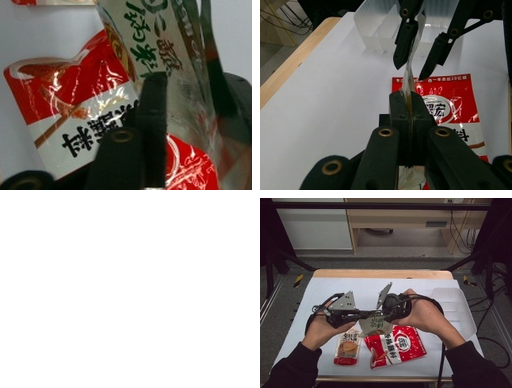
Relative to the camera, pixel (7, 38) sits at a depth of 28 centimeters.
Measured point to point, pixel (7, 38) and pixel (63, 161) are 13 centimeters apart.
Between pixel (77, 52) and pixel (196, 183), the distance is 18 centimeters.
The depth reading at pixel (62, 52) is 28 centimeters.
